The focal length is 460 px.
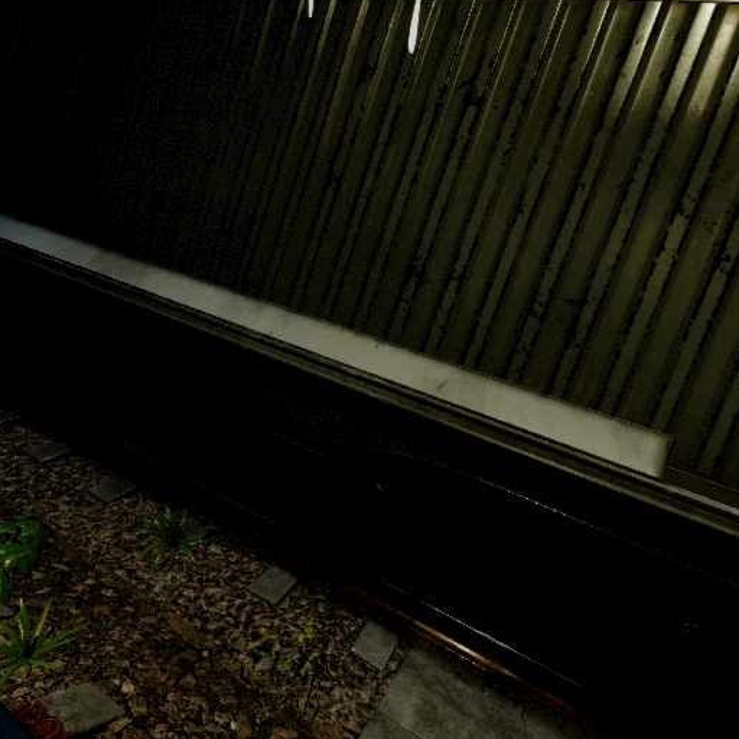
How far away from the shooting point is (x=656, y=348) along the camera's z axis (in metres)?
2.67

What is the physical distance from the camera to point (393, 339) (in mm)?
3222

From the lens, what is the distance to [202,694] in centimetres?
204

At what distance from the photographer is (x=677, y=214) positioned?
8.73 ft

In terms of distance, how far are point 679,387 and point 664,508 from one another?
0.68 meters

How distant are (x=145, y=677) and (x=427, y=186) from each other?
10.6 ft

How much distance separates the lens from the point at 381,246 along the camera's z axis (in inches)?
130

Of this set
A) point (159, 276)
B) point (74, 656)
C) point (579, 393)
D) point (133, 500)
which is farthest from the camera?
point (159, 276)

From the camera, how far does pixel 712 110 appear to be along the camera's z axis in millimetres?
2656

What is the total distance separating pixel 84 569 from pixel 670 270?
3.81 m

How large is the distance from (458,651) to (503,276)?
7.83 ft

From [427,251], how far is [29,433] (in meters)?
3.78

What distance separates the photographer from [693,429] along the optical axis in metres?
2.56

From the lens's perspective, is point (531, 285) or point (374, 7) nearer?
point (531, 285)

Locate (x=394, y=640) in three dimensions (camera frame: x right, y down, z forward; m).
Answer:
(0.16, 1.67, 2.74)

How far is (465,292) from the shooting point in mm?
3098

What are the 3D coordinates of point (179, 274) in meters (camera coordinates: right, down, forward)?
(-1.59, -0.78, 3.92)

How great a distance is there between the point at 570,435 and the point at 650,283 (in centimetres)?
98

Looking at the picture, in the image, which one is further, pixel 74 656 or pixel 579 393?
pixel 579 393

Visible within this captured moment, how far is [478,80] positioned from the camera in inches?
124

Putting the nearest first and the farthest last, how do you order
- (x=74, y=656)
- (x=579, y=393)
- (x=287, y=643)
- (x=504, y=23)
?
(x=74, y=656)
(x=287, y=643)
(x=579, y=393)
(x=504, y=23)

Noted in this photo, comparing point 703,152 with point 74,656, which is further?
point 703,152

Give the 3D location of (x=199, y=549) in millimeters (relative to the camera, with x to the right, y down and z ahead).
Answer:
(-1189, 1264, 3156)
